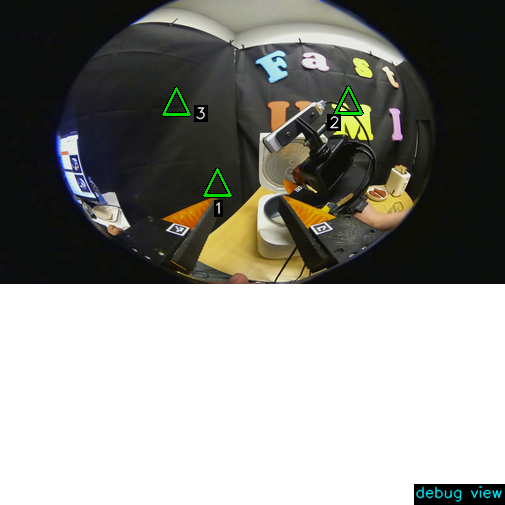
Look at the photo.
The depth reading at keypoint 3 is 559 mm.
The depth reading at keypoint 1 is 795 mm.
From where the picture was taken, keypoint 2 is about 634 mm away.
